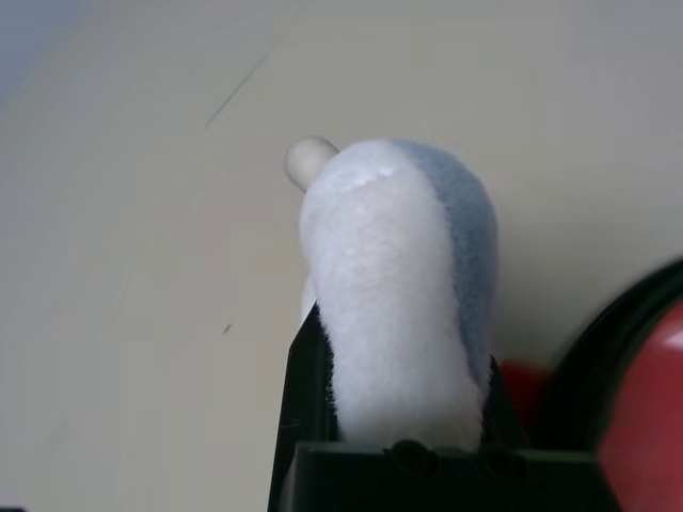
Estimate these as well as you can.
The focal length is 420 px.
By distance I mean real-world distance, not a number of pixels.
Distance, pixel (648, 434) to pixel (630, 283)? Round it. The distance is about 2in.
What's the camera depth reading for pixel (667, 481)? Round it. Around 4in.
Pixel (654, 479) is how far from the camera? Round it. Roughly 5in from the viewpoint.
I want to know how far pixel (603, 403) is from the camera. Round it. Its depth is about 5in.
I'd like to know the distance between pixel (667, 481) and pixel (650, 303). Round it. Around 2in.
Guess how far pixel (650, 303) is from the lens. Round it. Estimated at 5in.
